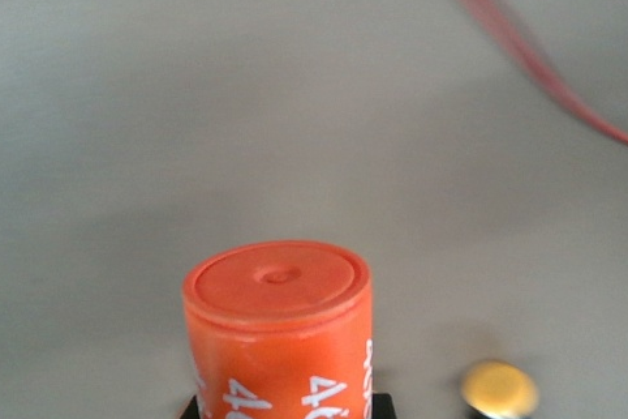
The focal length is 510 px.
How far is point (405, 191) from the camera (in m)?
0.27
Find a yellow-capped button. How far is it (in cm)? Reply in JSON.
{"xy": [498, 389], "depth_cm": 31.1}
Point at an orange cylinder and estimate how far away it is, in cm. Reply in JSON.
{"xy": [278, 311], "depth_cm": 10.7}
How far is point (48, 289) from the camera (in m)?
0.28
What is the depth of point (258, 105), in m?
0.24
